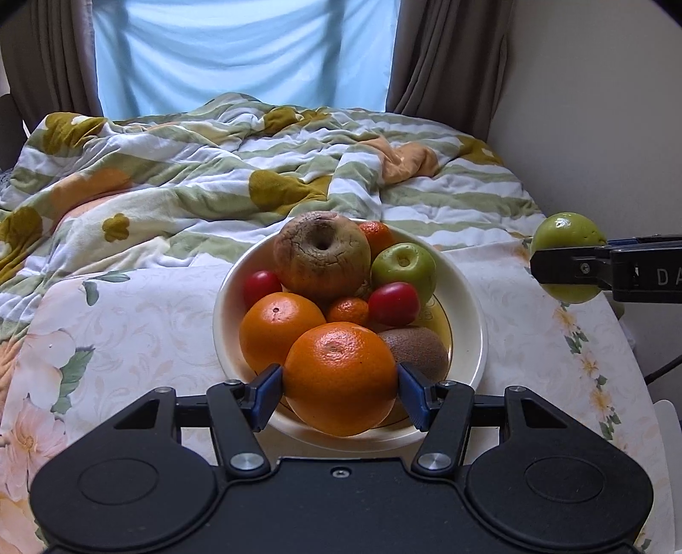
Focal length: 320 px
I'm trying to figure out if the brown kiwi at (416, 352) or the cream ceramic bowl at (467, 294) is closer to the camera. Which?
Closer: the brown kiwi

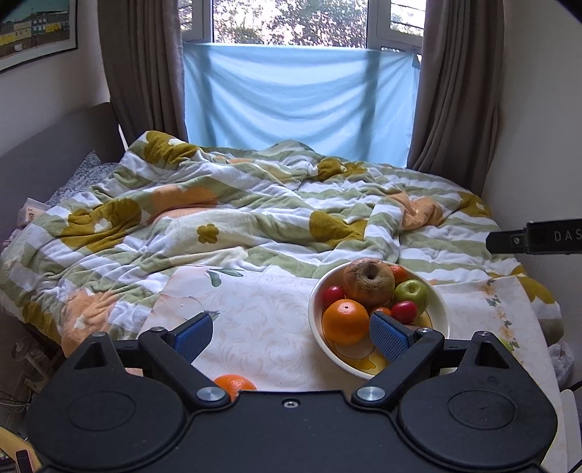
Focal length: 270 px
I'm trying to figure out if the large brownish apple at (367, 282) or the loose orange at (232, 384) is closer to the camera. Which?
Closer: the loose orange

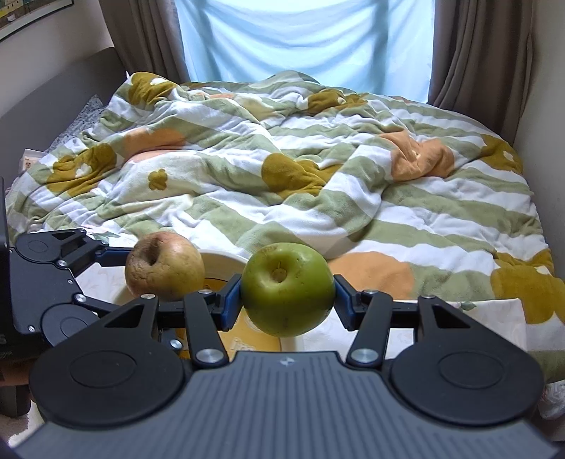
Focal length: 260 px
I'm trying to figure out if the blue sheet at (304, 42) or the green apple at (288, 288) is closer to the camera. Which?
Closer: the green apple

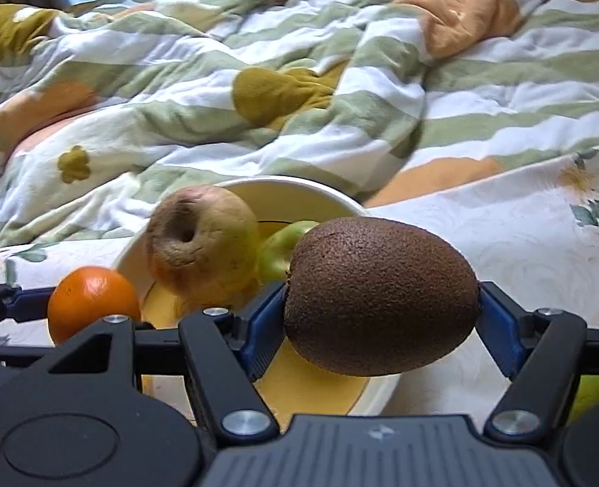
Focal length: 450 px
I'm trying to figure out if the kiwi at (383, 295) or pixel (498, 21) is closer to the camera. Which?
Closer: the kiwi at (383, 295)

